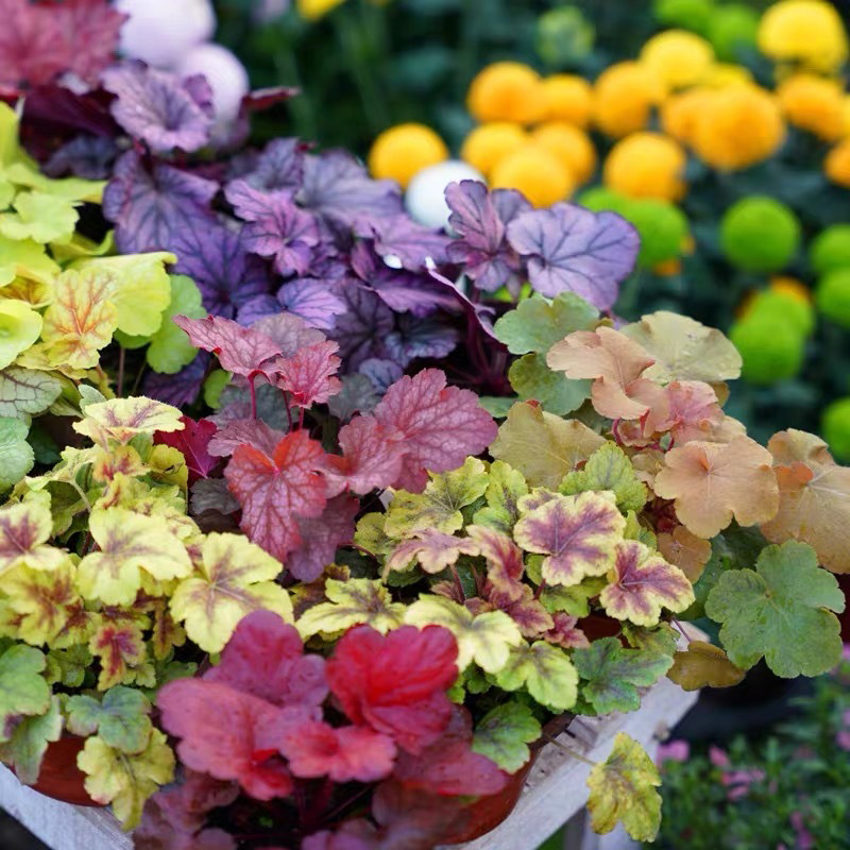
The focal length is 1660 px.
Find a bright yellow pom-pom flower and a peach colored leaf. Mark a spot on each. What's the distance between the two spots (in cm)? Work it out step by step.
Bright yellow pom-pom flower: at (738, 128), depth ≈ 168.5 cm
Peach colored leaf: at (719, 485), depth ≈ 91.7 cm
Difference across the image ≈ 36.8 cm
Depth difference = 168.5 - 91.7 = 76.8 cm
Distance = sqrt(difference across the image^2 + depth difference^2) = sqrt(36.8^2 + 76.8^2) = 85.2 cm
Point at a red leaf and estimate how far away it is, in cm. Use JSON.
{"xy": [227, 734], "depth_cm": 79.5}
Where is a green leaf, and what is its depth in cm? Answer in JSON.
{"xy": [780, 612], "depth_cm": 92.4}
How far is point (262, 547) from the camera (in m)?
0.887
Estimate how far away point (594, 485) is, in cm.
93.3
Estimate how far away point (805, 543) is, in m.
0.940
